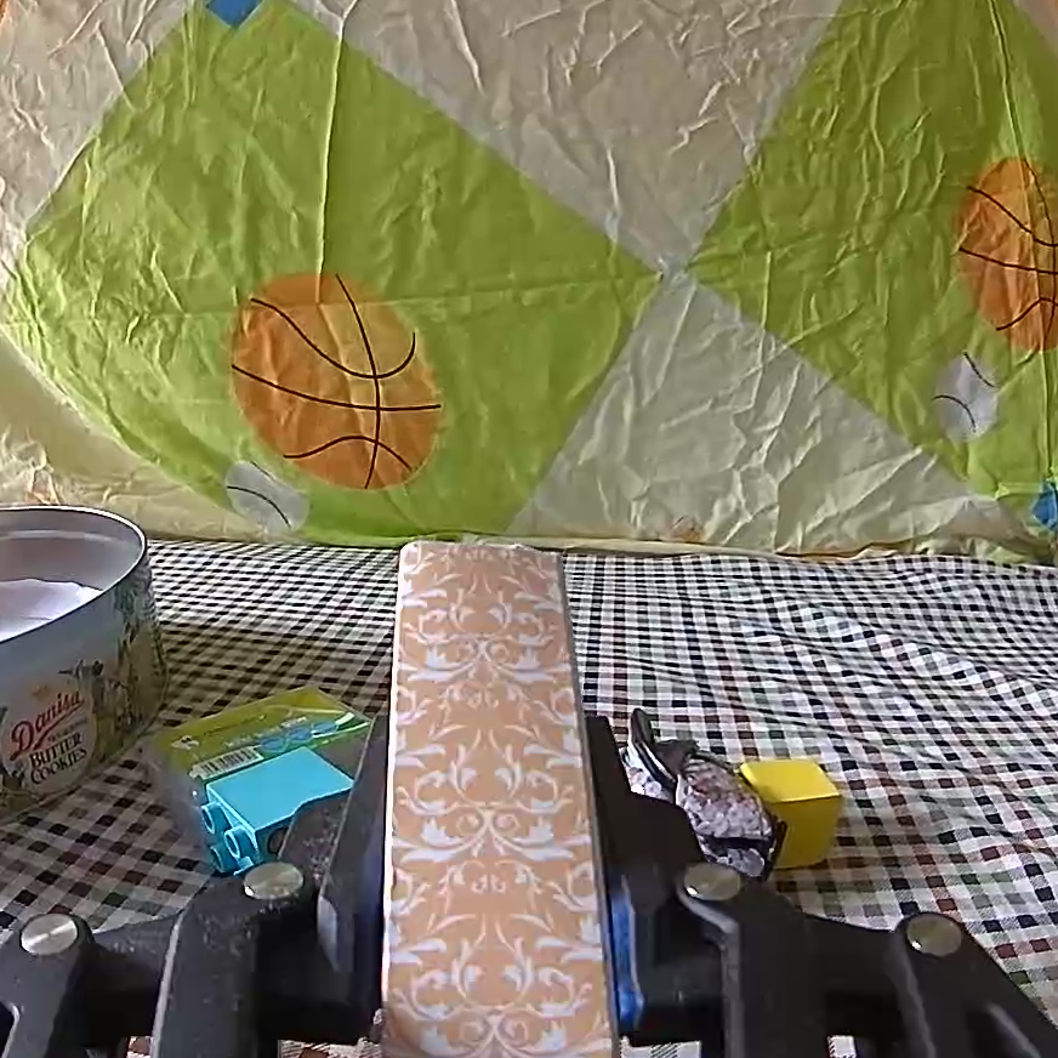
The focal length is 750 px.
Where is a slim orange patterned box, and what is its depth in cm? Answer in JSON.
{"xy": [491, 950], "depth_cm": 7.2}
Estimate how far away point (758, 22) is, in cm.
43.2
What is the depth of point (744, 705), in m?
0.325
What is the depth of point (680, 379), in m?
0.510
